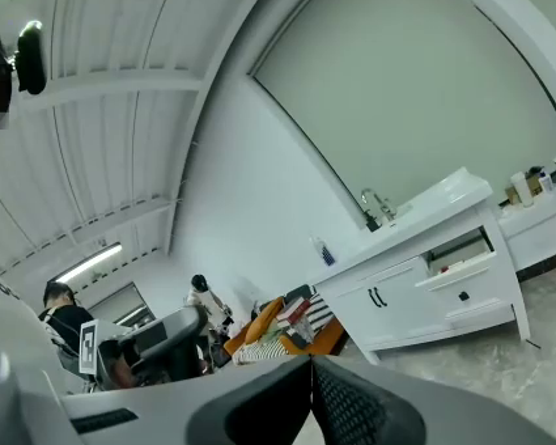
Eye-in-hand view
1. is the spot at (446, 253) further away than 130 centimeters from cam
no
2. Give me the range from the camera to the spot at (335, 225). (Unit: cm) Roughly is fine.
145
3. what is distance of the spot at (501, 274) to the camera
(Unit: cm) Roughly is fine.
35
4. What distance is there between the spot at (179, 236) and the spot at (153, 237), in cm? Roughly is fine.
67
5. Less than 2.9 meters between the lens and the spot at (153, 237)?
no
